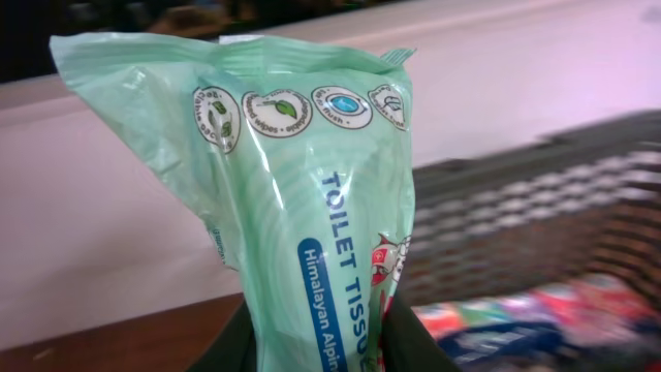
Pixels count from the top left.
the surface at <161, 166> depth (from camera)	3 in
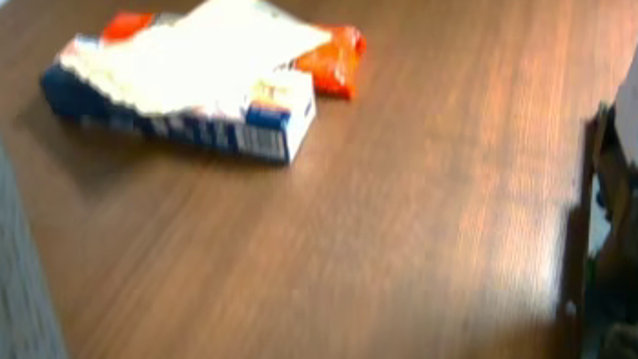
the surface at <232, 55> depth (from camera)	23 in
